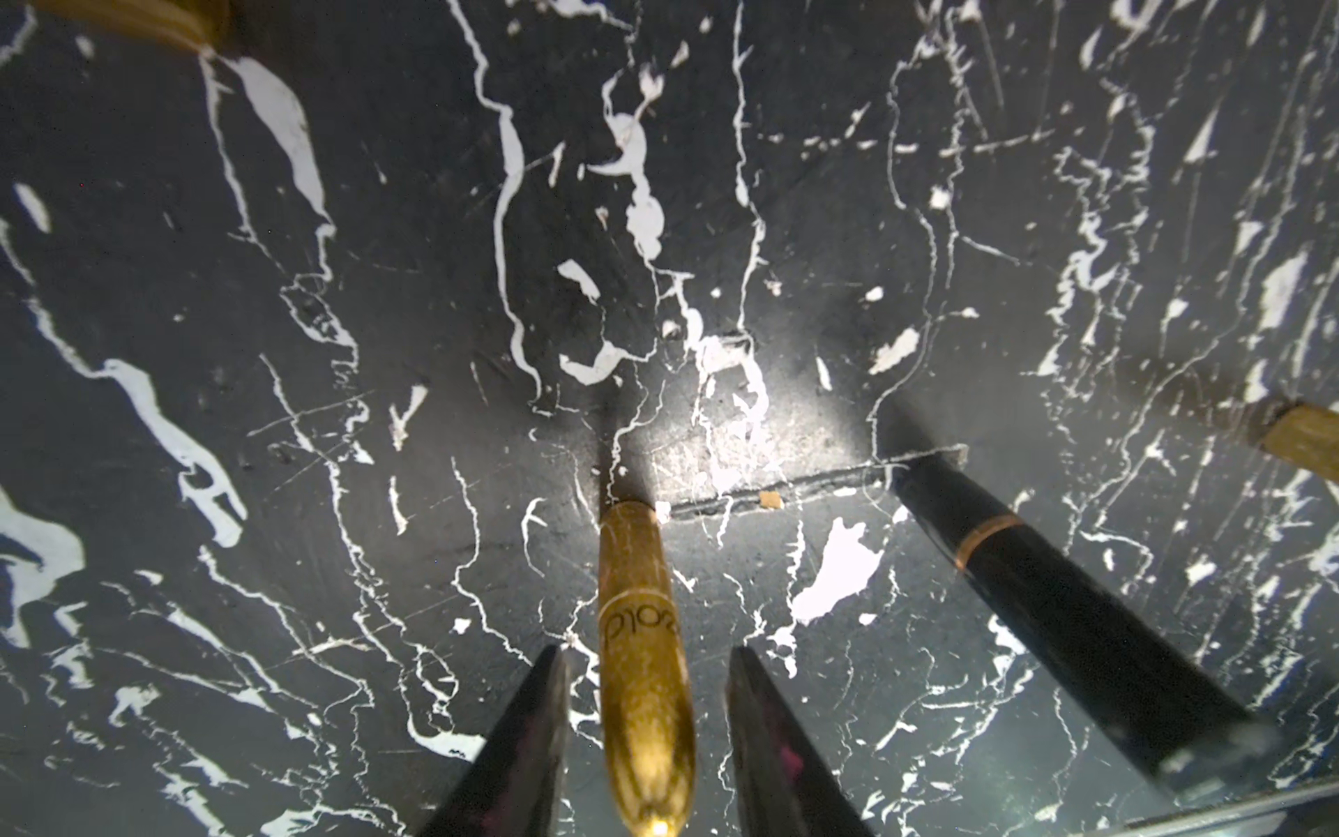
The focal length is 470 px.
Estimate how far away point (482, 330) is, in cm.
11.3
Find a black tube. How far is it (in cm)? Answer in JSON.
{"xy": [1051, 601], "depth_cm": 10.0}
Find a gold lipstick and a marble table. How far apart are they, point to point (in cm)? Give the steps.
Gold lipstick: at (632, 580), depth ≈ 11.1 cm
Marble table: at (364, 291), depth ≈ 10.7 cm
Offset in the image plane ≈ 8.8 cm
Depth offset = 11.1 - 10.7 = 0.4 cm
Straight-line distance = √(offset in the image plane² + depth offset²) = √(8.8² + 0.4²) = 8.8 cm
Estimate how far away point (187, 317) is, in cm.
10.6
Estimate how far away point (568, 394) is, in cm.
12.2
